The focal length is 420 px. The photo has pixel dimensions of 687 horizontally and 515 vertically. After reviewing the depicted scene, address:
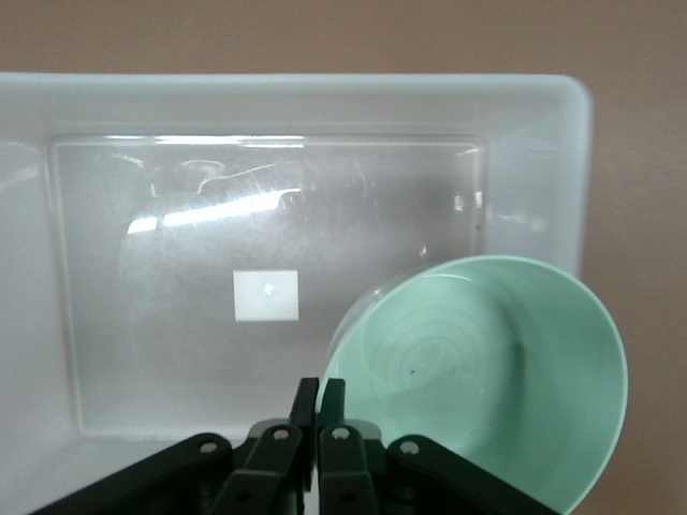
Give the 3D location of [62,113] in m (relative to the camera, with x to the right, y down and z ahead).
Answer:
(-0.159, -0.083, 0.230)

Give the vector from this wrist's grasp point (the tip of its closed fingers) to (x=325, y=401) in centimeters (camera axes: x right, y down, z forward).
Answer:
(0.3, -1.5, -2.3)

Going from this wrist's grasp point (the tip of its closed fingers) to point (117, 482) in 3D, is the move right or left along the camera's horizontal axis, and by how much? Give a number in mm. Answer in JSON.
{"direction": "left", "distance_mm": 43}

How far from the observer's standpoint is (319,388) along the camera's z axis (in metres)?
0.151

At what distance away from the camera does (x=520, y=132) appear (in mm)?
243

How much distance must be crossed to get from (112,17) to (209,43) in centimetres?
6.4

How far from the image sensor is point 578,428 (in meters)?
0.164

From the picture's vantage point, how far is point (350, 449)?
0.111m

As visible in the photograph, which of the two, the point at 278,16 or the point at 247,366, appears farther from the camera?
the point at 247,366

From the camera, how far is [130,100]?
208mm

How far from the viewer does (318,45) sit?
0.902 feet

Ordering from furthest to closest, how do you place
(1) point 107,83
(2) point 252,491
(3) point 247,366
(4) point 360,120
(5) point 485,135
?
1. (3) point 247,366
2. (5) point 485,135
3. (4) point 360,120
4. (1) point 107,83
5. (2) point 252,491

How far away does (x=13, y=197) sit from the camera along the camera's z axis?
0.817 ft

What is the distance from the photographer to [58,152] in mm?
276

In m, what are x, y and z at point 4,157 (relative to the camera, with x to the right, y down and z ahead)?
(-0.200, -0.061, 0.241)

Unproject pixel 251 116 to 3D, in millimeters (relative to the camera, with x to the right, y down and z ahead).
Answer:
(-56, -85, 243)

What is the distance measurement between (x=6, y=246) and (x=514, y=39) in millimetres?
348

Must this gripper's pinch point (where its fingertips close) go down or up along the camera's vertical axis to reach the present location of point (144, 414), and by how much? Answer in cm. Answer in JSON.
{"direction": "down", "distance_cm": 5.1}

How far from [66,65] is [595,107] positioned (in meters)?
0.359

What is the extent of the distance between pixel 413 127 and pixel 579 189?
116 millimetres

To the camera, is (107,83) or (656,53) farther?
(656,53)

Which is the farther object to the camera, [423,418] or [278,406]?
[278,406]

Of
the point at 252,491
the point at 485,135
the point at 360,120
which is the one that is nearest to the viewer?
the point at 252,491

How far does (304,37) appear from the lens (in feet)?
0.899

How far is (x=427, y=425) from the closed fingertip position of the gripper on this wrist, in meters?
0.061

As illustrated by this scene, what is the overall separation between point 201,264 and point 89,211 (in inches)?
3.27

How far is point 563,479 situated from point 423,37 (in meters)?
0.265
